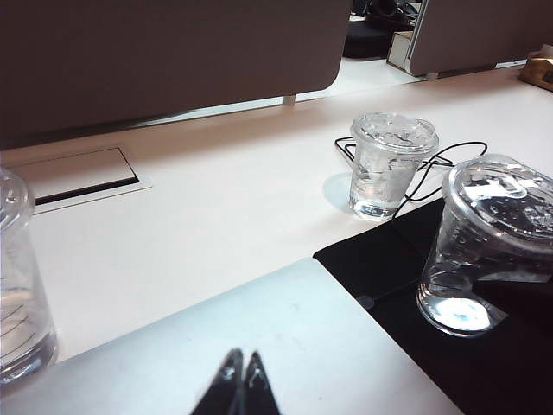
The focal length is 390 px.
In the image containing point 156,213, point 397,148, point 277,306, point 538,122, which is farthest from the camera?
point 538,122

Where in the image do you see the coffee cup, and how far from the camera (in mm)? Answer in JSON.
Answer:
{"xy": [489, 233], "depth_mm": 248}

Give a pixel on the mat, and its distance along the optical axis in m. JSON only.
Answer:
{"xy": [518, 371], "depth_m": 0.328}

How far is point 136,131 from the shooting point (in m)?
0.587

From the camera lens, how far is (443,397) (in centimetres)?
29.1

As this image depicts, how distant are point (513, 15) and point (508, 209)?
2.848 feet

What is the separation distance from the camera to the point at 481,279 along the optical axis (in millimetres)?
280

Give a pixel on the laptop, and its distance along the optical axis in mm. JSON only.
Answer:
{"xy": [284, 346], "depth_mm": 308}

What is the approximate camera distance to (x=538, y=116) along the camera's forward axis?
81.2cm

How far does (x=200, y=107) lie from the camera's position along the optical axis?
0.624 m

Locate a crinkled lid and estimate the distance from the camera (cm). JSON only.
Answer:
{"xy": [393, 131], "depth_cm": 43.5}

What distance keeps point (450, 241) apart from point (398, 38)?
0.777m

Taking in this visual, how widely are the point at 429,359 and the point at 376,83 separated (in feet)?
2.214

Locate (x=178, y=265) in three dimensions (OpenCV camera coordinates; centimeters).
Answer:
(-10.4, 5.7, 38.8)

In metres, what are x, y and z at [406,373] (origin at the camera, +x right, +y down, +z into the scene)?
(0.094, 0.127, 0.302)

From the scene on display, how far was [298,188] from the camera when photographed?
514 millimetres

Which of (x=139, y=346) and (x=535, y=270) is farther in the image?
(x=139, y=346)

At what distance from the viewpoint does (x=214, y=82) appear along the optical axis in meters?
0.608

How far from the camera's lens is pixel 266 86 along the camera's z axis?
0.662m

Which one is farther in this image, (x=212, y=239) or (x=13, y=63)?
(x=13, y=63)

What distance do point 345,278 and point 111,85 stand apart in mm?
401
